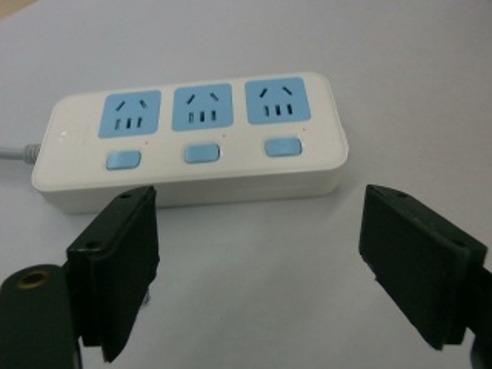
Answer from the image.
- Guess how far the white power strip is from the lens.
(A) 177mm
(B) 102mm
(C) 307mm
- (A)
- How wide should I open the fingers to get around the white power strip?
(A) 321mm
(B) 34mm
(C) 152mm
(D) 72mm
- (D)
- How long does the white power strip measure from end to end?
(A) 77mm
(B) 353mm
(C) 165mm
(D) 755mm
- (C)
